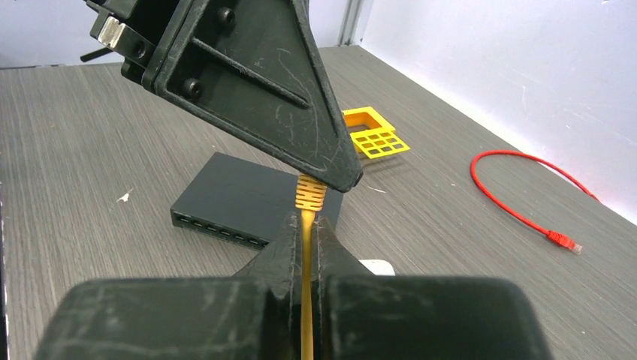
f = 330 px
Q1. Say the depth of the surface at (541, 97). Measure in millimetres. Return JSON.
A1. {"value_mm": 546}

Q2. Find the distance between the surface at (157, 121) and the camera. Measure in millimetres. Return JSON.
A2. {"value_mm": 439}

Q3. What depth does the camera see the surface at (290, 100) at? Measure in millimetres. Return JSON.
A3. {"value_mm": 127}

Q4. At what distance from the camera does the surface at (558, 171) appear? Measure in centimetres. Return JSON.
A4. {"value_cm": 54.0}

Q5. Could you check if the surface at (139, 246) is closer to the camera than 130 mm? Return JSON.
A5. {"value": false}

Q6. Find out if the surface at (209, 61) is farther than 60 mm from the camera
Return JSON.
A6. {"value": true}

